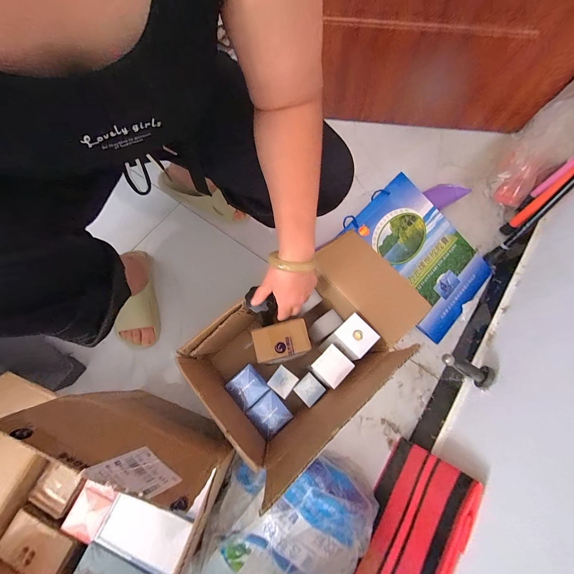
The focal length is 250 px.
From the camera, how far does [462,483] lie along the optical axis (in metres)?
0.354

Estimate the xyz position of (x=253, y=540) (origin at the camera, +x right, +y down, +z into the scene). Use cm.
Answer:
(-5.6, 42.0, 42.0)

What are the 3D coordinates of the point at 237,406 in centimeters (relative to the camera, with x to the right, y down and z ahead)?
(-9.7, 23.1, 49.1)

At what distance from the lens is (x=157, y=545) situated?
420 mm

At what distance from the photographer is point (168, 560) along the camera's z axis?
41.1 centimetres

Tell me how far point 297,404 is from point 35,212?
0.485m

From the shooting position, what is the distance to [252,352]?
1.903ft

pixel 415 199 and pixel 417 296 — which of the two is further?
pixel 415 199

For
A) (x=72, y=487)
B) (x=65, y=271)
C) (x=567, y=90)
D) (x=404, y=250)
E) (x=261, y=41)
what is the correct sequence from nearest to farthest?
(x=261, y=41) < (x=65, y=271) < (x=72, y=487) < (x=404, y=250) < (x=567, y=90)

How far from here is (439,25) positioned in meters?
0.592

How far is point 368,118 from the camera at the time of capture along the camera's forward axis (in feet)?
2.594

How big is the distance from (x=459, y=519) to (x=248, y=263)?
0.636 metres

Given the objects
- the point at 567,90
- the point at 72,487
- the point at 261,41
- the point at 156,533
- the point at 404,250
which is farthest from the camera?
the point at 567,90

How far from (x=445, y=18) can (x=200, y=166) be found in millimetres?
673

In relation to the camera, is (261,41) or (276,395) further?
(276,395)

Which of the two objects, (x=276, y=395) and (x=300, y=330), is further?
(x=276, y=395)

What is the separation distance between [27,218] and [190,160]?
0.770ft

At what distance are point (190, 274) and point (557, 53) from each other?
3.722ft

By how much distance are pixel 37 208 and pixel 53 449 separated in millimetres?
284

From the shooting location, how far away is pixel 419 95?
2.391 feet

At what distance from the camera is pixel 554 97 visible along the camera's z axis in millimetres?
721

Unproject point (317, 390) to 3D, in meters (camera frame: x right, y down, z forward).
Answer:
(0.055, 0.187, 0.460)

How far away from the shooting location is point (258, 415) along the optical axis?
48.6 cm
